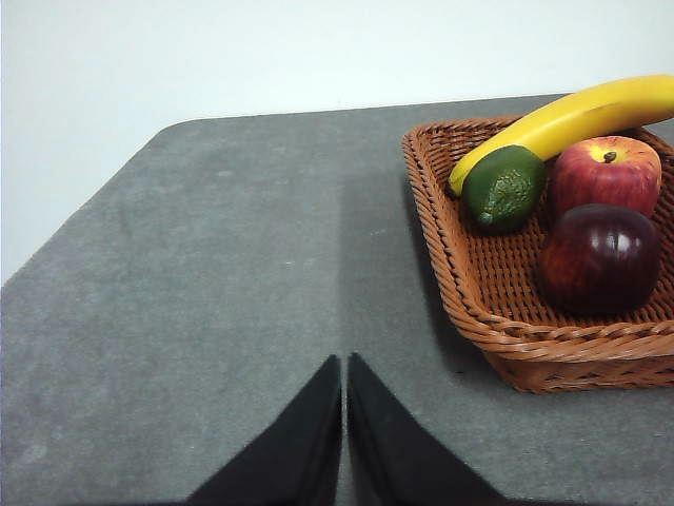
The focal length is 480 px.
**Question:** From the camera, how far is the spot at pixel (x=165, y=401)?
**Answer:** Approximately 26.7 centimeters.

**Question:** Which is closest to the camera between the spot at pixel (x=513, y=208) and the spot at pixel (x=640, y=462)?
**Answer:** The spot at pixel (x=640, y=462).

**Question:** What's the depth of the spot at pixel (x=606, y=426) in this frame?
**Answer:** Approximately 23.5 centimeters.

**Question:** Would the spot at pixel (x=169, y=336) be farther from the viewpoint than the spot at pixel (x=416, y=264)? Answer yes or no.
**Answer:** No.

